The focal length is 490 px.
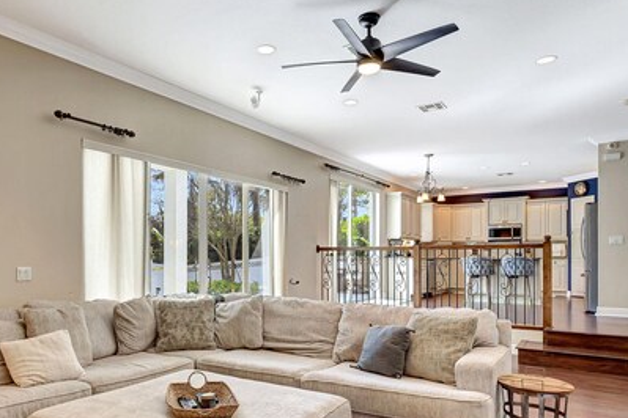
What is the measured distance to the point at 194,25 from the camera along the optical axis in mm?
3732

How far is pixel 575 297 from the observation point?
1113 cm

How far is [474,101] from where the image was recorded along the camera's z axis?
5.98 meters

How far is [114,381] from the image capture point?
3114 millimetres

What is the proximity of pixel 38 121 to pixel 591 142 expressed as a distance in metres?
7.85

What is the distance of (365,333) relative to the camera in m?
3.77

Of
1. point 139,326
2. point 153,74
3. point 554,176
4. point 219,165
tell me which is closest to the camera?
point 139,326

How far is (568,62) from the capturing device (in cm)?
488

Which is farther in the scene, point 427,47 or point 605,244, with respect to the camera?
point 605,244

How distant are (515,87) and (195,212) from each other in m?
3.61

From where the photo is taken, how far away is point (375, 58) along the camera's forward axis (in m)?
3.50

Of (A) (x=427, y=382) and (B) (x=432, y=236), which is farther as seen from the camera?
(B) (x=432, y=236)

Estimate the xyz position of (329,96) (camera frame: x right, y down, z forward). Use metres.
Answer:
(0.14, -1.22, 5.57)

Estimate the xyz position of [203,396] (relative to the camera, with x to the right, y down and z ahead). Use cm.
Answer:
(-58, 99, 243)

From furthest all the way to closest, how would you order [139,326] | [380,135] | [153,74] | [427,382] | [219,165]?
[380,135], [219,165], [153,74], [139,326], [427,382]

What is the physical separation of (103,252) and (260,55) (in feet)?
7.36

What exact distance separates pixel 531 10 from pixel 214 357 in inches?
136

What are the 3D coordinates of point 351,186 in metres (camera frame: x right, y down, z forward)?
(0.64, -0.40, 9.29)

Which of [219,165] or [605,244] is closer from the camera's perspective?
[219,165]

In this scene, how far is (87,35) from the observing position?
378cm

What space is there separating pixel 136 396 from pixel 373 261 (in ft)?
22.1

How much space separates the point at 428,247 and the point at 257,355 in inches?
128

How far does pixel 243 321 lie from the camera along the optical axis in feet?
13.8
